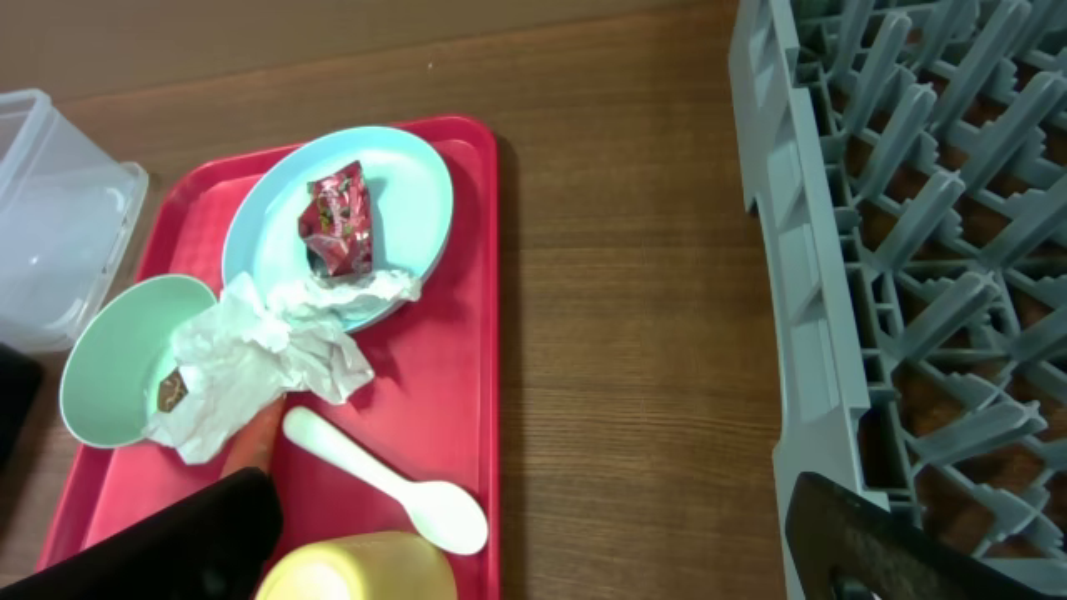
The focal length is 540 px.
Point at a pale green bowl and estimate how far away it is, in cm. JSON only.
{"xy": [120, 360], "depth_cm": 37.9}
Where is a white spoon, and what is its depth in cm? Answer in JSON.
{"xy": [442, 509], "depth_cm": 29.8}
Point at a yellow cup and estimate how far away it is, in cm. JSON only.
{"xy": [387, 565], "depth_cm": 24.5}
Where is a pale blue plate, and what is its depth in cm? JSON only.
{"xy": [405, 172], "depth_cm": 41.8}
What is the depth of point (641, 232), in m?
0.36
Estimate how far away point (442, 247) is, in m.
0.36
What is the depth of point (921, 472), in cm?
26.2
